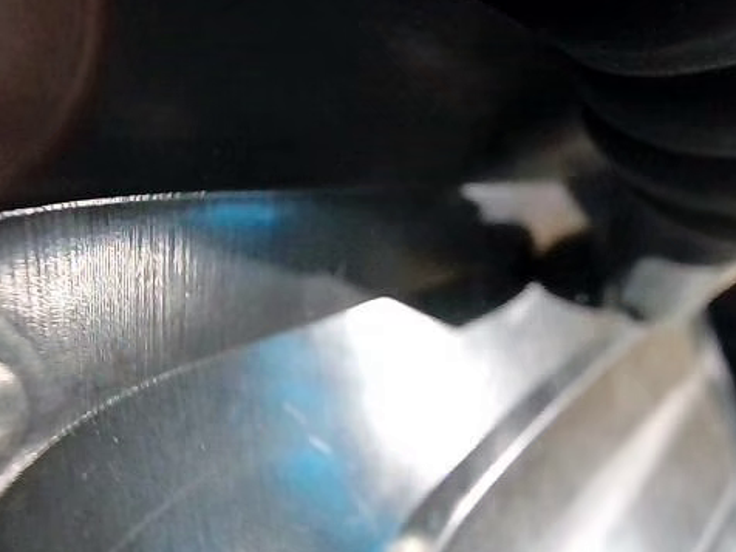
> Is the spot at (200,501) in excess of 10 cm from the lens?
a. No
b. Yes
a
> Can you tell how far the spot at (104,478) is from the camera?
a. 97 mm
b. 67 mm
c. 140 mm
b
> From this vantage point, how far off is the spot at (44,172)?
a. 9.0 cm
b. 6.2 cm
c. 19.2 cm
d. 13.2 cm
b
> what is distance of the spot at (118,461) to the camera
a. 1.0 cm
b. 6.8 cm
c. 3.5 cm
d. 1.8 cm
b
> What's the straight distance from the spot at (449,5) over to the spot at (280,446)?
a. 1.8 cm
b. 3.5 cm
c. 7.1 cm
c
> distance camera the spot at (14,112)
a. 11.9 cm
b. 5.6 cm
b
